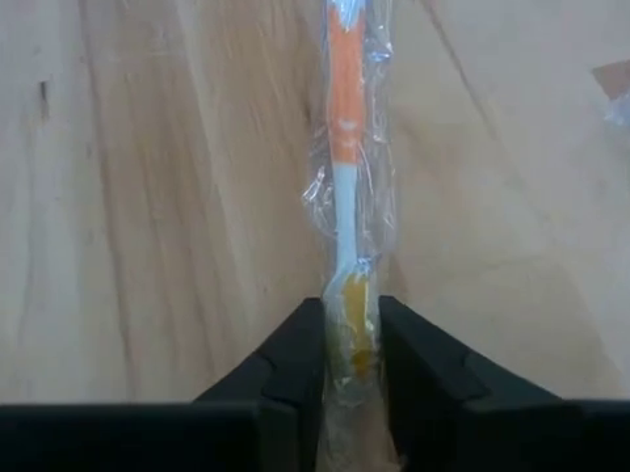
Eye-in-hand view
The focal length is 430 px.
depth of the surface at x=471, y=366 (meters): 0.068
distance from camera to the surface at x=143, y=127 (meters): 0.136
depth reading for the wrapped toothbrush near x=345, y=146 (meters): 0.127
